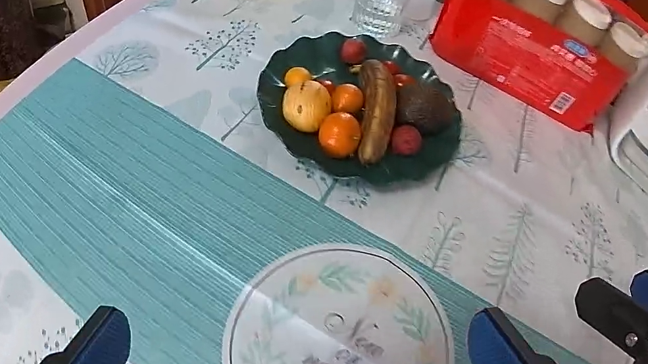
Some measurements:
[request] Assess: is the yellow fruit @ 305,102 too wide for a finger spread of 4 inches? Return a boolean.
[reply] false
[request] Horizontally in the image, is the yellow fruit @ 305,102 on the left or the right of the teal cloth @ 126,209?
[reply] right
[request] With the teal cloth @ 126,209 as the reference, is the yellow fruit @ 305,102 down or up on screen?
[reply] up
